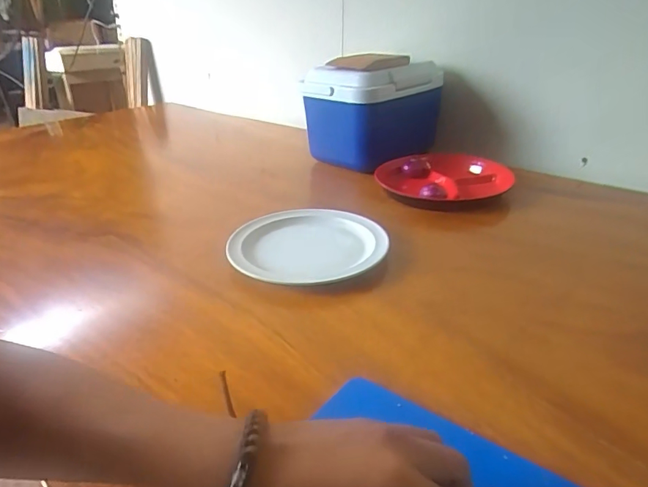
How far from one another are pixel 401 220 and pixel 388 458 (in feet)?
1.81

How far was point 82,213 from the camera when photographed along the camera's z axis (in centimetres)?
79.5

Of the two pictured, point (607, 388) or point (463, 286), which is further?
point (463, 286)

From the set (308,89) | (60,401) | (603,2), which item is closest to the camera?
(60,401)

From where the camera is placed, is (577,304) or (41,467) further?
(577,304)

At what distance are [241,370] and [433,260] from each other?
30.6 centimetres

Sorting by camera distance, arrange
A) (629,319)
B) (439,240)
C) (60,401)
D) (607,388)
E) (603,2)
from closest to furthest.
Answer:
(60,401) < (607,388) < (629,319) < (439,240) < (603,2)

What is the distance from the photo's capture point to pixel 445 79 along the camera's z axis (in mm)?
989

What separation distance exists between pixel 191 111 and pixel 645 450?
62.86 inches

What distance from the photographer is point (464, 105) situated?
0.97 m

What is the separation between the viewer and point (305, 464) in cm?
23.9

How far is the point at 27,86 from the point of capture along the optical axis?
6.495 ft

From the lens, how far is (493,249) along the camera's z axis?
64.3 centimetres

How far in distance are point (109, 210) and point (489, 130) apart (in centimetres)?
74.6

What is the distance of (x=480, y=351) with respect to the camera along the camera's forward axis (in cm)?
46.3

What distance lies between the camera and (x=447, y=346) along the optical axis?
47.3 cm

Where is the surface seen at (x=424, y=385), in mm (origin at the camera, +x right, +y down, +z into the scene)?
(91, 129, 422)

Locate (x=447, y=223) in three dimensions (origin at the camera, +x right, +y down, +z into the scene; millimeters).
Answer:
(196, -33, 738)

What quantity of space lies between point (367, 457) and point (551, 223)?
58.8 cm

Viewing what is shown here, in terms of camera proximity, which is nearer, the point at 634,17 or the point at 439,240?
the point at 439,240

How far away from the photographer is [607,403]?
1.292 ft

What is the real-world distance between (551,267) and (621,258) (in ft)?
0.33

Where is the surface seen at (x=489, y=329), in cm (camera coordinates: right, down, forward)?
(17.6, 9.1, 49.1)
